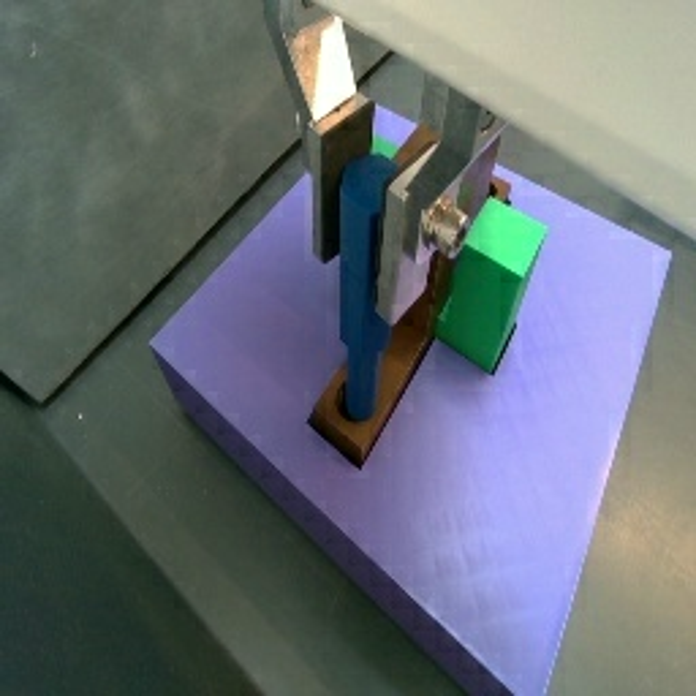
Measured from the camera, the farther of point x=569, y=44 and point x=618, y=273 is point x=618, y=273.
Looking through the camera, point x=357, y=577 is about 0.221m away.
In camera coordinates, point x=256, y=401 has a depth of 0.224m.
